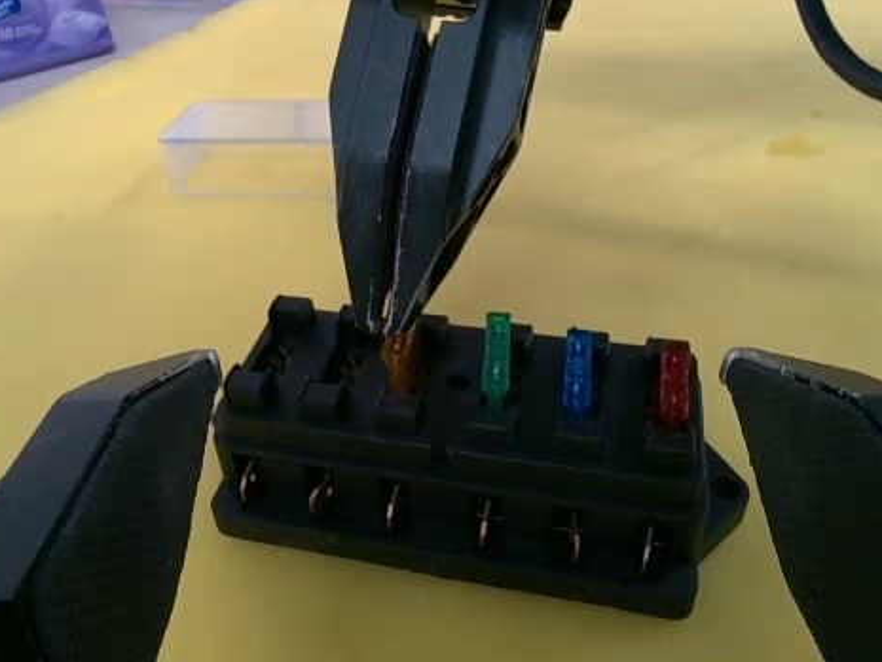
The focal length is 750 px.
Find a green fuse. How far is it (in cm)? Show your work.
Location: (496, 380)
Edges: (496, 313), (496, 410)
Span in pixels = 410 - 313 = 97 px
True span ≈ 1.9 cm
Depth = focal length * true span / span in pixels = 750 * 1.9 / 97 = 14.7 cm
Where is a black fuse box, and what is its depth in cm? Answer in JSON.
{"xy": [604, 505], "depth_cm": 13.0}
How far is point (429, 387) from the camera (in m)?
0.147
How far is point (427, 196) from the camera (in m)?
0.124
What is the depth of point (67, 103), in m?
0.366
